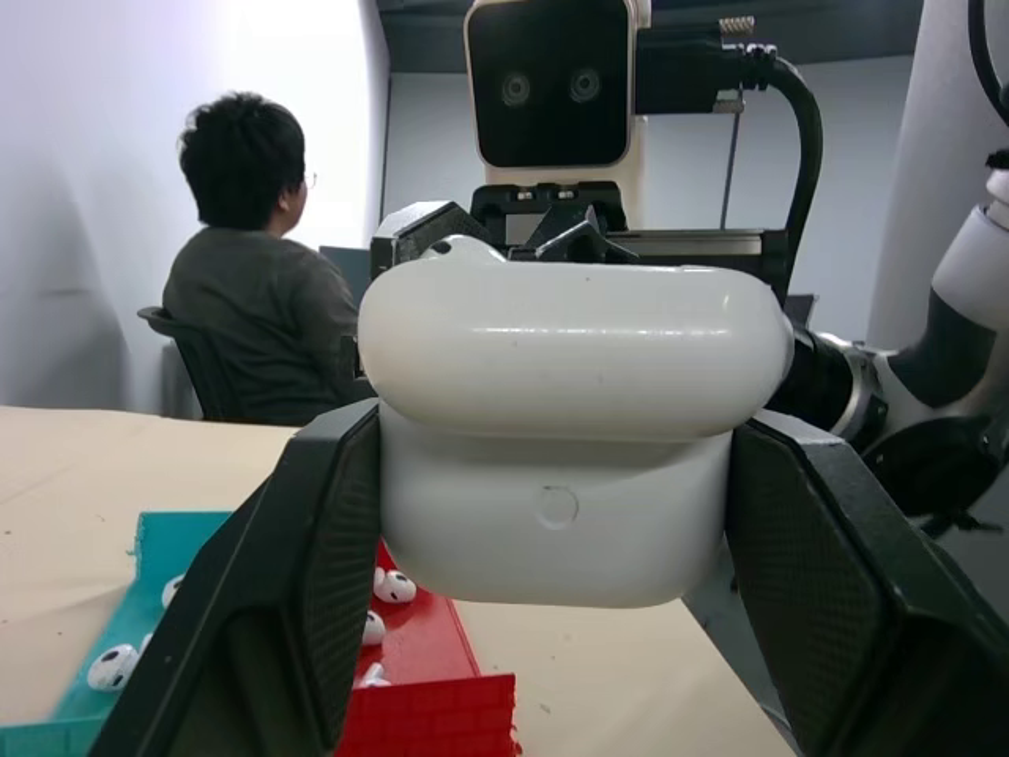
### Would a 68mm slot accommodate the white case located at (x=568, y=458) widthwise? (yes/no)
yes

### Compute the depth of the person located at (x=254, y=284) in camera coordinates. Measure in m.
0.950

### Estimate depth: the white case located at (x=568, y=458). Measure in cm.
8.5

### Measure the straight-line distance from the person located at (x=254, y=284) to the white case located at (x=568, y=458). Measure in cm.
96.3

